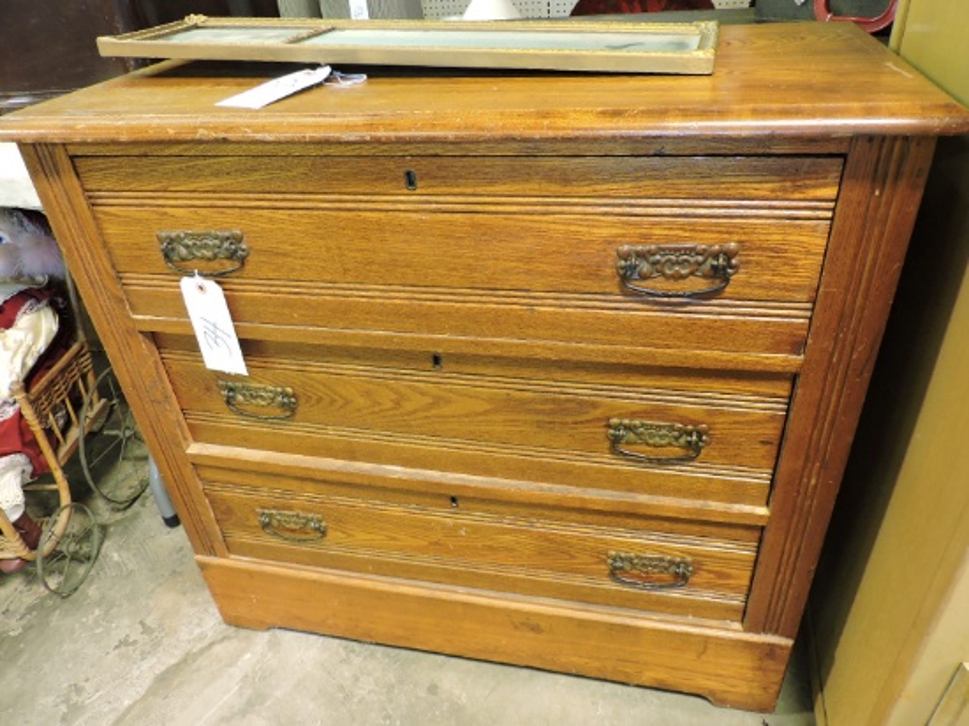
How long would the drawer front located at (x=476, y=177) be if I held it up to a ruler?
around 0.780 meters

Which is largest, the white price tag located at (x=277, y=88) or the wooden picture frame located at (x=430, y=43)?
the wooden picture frame

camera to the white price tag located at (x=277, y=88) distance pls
around 1.096 meters

